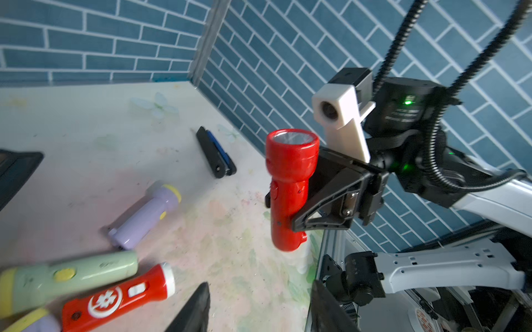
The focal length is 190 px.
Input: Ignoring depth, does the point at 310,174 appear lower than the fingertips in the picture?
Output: no
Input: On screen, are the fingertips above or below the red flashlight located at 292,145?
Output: below
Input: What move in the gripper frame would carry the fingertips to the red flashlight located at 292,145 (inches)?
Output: right 1.0 / up 1.7 / forward 3.2
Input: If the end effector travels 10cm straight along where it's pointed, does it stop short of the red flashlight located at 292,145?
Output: no
